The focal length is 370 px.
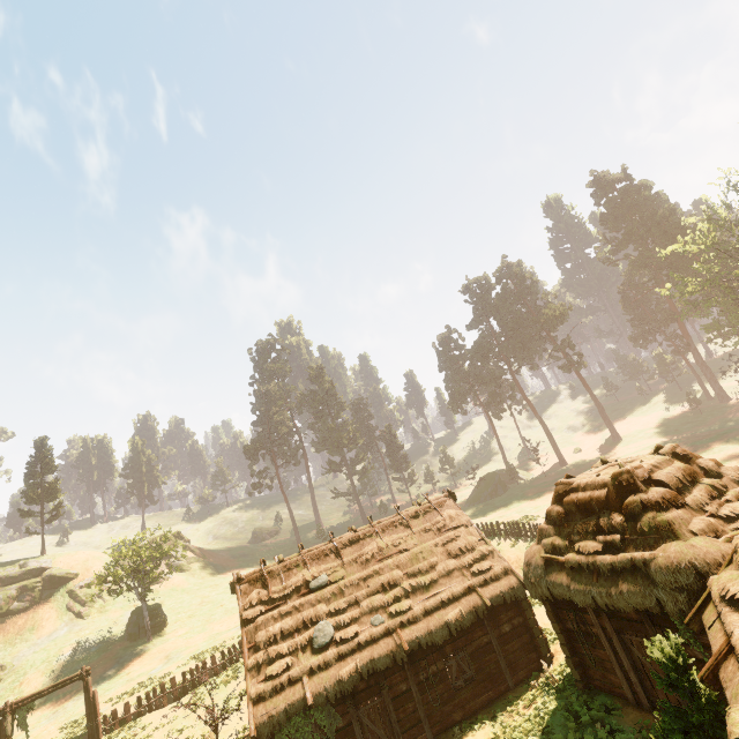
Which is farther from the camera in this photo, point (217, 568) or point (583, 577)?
point (217, 568)

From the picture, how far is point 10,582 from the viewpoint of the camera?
4291 cm

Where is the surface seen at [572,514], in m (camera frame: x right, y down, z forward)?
(7.26, 5.19, 13.23)

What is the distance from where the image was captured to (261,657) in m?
15.0

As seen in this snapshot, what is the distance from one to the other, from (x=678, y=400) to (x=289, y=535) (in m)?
77.0

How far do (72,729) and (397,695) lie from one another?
2403cm

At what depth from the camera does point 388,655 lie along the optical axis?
48.9ft

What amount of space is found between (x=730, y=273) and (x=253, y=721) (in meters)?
51.1

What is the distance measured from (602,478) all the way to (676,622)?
4.12 meters

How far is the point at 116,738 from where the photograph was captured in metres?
20.7

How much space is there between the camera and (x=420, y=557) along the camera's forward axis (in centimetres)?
1859

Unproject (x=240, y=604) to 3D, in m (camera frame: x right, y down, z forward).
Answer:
(-6.01, 10.96, 17.23)

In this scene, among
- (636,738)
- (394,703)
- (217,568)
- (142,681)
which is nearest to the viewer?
(636,738)

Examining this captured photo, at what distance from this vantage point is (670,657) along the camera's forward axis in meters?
7.86

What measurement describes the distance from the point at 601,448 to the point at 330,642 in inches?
2326

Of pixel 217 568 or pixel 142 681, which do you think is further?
pixel 217 568

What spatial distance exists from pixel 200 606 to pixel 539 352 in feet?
212

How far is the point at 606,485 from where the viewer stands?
1242 centimetres

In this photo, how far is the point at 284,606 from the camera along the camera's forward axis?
16859 mm

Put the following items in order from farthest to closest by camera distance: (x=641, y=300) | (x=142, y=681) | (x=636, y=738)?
1. (x=641, y=300)
2. (x=142, y=681)
3. (x=636, y=738)

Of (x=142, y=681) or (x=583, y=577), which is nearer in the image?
(x=583, y=577)

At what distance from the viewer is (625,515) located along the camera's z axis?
1140 centimetres

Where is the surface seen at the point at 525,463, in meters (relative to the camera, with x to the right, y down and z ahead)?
(30.36, 18.26, 71.69)
